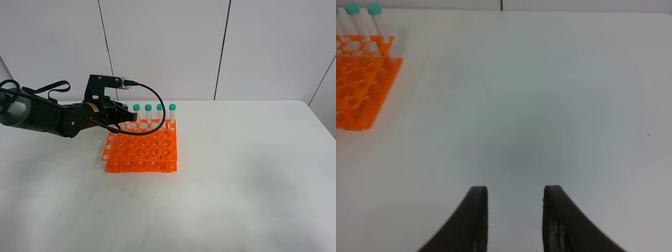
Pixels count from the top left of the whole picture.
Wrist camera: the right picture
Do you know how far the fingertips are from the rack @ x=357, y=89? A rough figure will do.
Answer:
approx 38 centimeters
